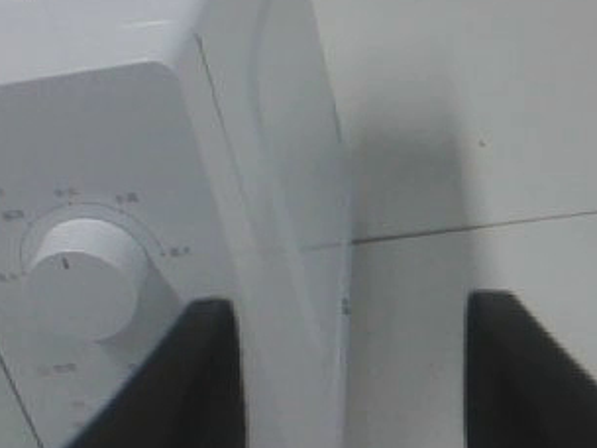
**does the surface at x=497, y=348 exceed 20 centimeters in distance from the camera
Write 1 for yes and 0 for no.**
0

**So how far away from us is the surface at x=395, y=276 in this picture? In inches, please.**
roughly 17.0 inches

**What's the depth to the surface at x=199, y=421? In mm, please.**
roughly 100 millimeters

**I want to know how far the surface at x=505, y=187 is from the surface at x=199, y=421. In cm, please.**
roughly 38.3 centimeters

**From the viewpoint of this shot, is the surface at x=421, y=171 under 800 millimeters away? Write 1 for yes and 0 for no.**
1

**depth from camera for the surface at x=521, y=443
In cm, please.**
roughly 10.0 centimeters

